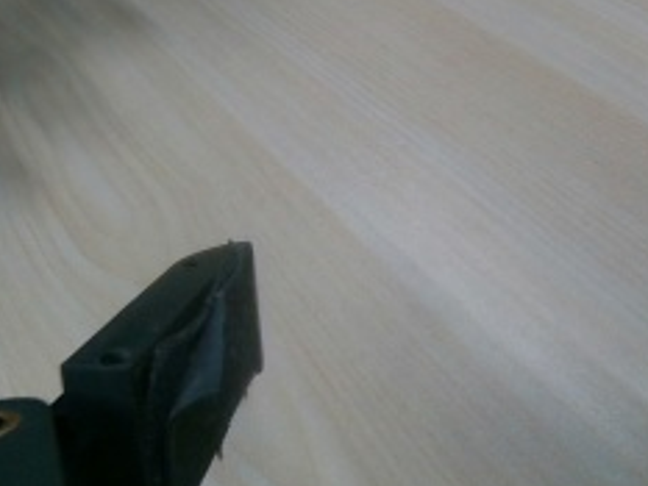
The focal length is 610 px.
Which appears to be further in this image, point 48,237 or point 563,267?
point 48,237

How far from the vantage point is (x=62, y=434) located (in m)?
0.069

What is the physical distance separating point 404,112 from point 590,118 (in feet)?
0.183

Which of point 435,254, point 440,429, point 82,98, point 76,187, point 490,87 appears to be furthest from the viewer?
point 82,98

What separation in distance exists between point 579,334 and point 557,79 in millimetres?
83

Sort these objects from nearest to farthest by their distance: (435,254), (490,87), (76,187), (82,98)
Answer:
(435,254), (490,87), (76,187), (82,98)

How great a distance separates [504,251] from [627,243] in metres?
0.030

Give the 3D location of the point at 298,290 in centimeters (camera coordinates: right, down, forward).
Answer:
(-0.6, 1.2, 16.2)

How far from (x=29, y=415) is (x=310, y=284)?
97mm

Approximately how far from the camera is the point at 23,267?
0.195 metres

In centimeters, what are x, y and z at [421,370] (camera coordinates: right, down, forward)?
(2.3, 3.0, 14.0)

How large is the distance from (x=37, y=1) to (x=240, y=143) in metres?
0.140

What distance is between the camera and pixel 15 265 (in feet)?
0.643

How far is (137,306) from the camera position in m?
0.079

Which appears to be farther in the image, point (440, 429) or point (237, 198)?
point (237, 198)

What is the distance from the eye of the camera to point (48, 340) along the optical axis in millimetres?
177

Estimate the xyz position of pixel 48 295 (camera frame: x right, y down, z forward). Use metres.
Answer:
(-0.076, 0.015, 0.186)

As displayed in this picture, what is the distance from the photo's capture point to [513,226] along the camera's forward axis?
152 millimetres

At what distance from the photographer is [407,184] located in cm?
16.9

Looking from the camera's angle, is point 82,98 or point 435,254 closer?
point 435,254

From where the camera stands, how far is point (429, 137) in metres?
0.176

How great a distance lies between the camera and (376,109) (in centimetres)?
18.8

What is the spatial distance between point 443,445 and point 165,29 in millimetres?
188
